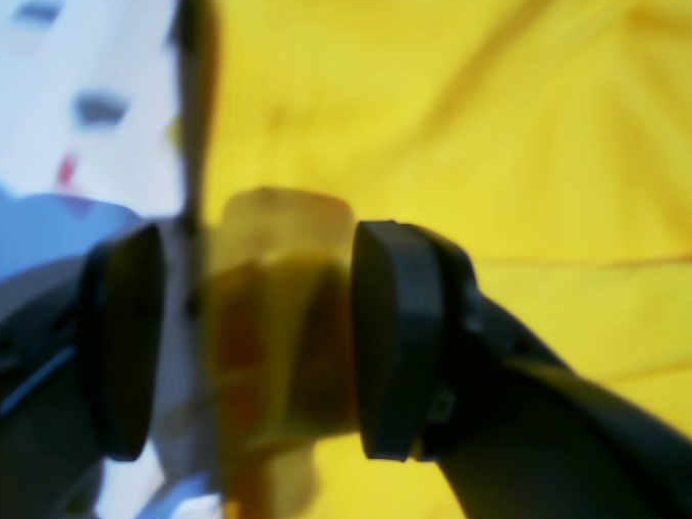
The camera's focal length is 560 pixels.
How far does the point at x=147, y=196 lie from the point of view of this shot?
It's about 11.7 centimetres away.
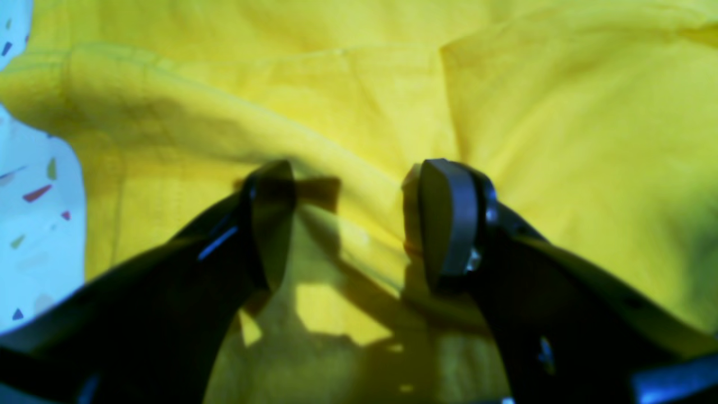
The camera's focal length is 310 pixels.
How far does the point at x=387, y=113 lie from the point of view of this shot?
It's about 11.5 centimetres away.
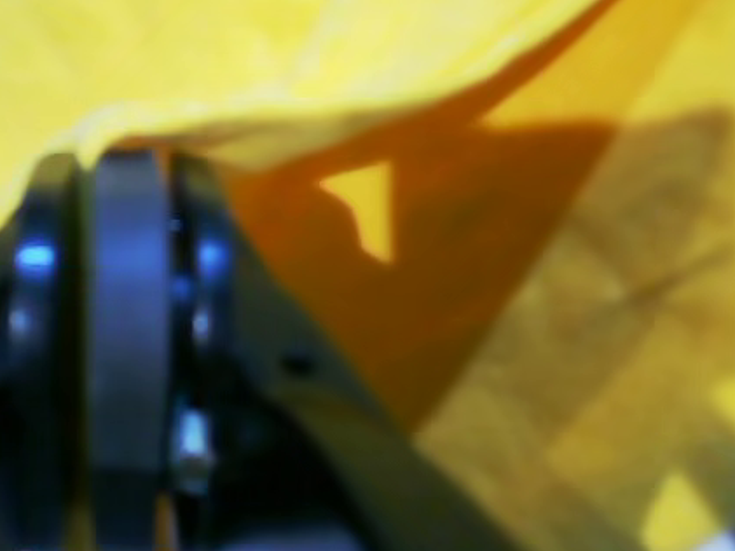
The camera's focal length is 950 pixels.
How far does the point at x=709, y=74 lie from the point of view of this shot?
It's about 13.2 centimetres away.
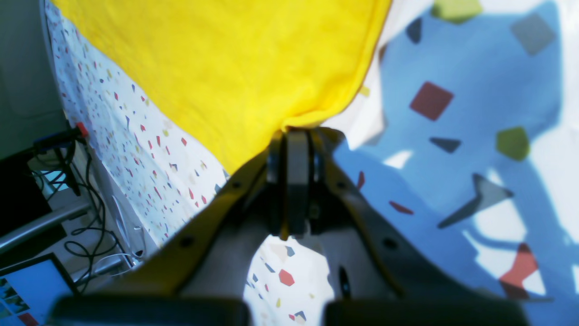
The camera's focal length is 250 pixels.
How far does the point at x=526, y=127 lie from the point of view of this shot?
It's about 7.0 centimetres away.
